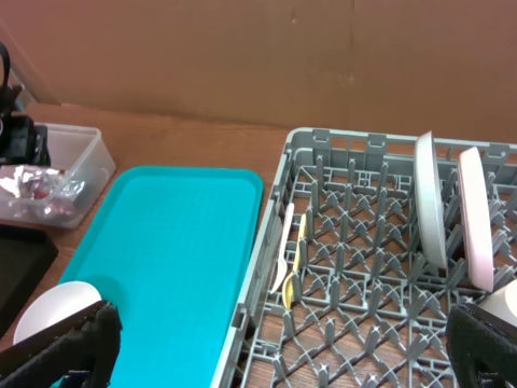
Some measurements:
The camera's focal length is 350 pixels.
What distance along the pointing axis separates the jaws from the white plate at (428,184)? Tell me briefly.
The gripper's remaining advance to be level with the white plate at (428,184) is 290 millimetres.

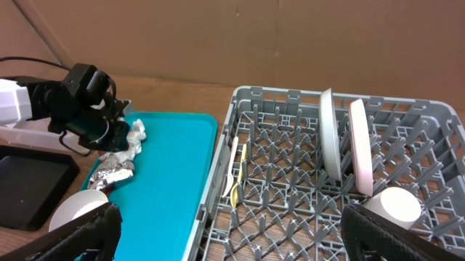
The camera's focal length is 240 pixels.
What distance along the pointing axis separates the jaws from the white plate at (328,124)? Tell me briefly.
The gripper's remaining advance to be level with the white plate at (328,124) is 289 millimetres.

